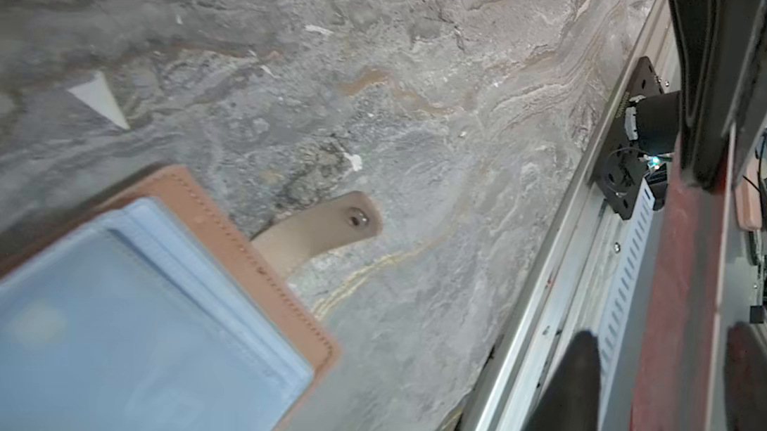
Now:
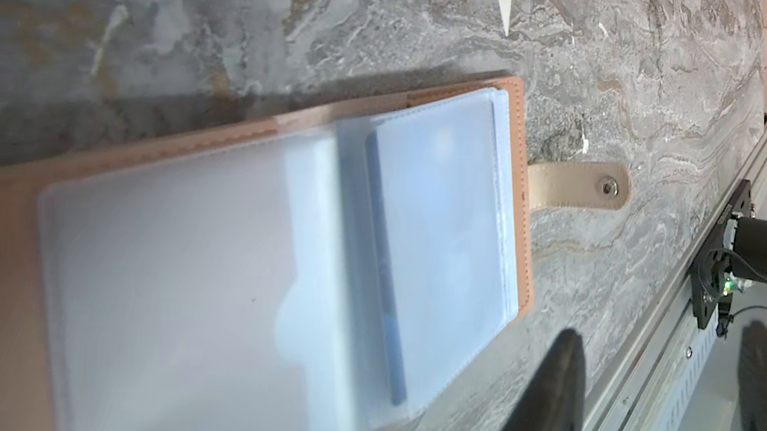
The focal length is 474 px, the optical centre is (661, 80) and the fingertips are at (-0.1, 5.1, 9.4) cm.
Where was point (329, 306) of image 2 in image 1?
out of view
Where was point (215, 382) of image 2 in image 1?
out of view
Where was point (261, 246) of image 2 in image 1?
out of view
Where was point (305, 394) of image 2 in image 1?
out of view
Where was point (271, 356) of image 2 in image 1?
out of view
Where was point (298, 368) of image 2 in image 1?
out of view
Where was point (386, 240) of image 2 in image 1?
out of view
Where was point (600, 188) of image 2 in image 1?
[349, 221]
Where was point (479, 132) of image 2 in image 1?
[109, 269]
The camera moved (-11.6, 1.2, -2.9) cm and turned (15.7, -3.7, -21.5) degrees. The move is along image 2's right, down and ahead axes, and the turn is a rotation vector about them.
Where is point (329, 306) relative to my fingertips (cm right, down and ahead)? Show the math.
Match in image 1: out of view, so can't triangulate
Estimated depth ≈ 13.5 cm
Right of the camera ≈ -9.4 cm
Down from the camera ≈ 6.0 cm
Offset = (right, down, depth) - fingertips = (-9.4, 6.0, 13.5) - (-0.1, 5.1, 9.4) = (-9.3, 0.9, 4.1) cm
Between the fingers? no
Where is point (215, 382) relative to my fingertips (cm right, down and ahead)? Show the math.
Match in image 1: out of view, so can't triangulate
Estimated depth ≈ 10.9 cm
Right of the camera ≈ -10.3 cm
Down from the camera ≈ 6.5 cm
Offset = (right, down, depth) - fingertips = (-10.3, 6.5, 10.9) - (-0.1, 5.1, 9.4) = (-10.2, 1.4, 1.5) cm
Between the fingers? no
